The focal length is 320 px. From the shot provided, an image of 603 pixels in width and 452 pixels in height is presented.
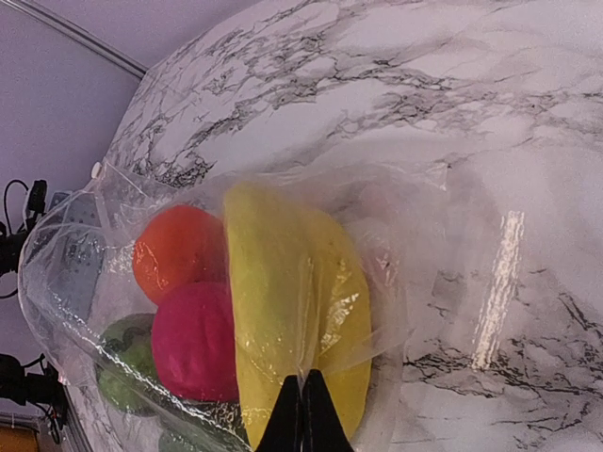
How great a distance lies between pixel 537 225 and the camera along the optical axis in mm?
122

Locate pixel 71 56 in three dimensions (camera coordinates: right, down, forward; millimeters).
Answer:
(-564, -423, 615)

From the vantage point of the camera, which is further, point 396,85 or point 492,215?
point 396,85

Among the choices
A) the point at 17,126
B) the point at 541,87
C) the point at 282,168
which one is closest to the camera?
the point at 541,87

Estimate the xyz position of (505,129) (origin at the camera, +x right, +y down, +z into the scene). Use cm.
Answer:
(11.3, -5.0, 14.4)

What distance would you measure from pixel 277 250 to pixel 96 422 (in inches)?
16.62

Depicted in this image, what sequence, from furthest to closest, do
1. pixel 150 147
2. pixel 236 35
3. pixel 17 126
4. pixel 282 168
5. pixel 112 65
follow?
pixel 112 65 > pixel 17 126 > pixel 150 147 > pixel 236 35 > pixel 282 168

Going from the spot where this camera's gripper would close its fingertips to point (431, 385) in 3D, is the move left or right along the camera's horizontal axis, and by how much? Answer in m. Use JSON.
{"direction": "right", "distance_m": 0.064}

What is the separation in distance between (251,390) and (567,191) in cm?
16.5

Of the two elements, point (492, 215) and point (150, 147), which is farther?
point (150, 147)

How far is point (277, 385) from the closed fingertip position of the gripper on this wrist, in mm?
16

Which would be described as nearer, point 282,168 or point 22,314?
point 282,168

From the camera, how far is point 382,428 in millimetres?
136

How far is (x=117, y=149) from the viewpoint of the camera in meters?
0.60

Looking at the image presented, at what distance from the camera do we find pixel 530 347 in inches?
4.24

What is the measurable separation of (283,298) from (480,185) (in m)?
0.11

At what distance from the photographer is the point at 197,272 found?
17.9 cm

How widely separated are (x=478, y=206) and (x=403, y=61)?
12.1 centimetres

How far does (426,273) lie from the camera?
151mm

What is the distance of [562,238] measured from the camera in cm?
11.2

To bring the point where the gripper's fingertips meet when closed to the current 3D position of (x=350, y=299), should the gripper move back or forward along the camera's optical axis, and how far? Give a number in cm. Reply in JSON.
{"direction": "forward", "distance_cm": 3.5}

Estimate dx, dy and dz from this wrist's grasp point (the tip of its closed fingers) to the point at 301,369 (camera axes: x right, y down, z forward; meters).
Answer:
(0.002, 0.000, 0.015)

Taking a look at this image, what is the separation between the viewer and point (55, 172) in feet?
2.09

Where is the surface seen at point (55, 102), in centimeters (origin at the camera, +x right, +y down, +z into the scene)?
(-58.4, -29.7, 61.0)

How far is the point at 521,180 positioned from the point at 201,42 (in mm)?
536

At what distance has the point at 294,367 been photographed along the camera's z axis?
109mm

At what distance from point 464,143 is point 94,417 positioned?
51.7 cm
